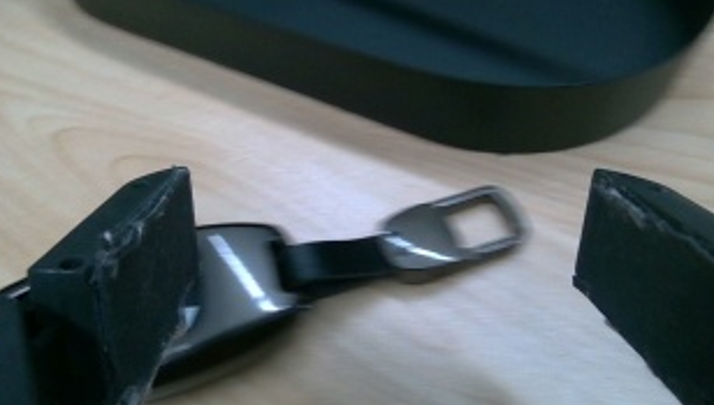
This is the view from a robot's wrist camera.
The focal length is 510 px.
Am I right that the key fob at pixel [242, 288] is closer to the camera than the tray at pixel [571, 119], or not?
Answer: yep
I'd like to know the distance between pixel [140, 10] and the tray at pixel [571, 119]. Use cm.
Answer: 16.1 cm or so.
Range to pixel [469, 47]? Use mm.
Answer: I'd say 196 mm.
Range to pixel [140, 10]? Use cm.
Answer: Approximately 18.9 cm.
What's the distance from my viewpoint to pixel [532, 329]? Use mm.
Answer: Pixel [532, 329] sits about 133 mm away.
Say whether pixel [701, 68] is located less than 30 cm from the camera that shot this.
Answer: yep
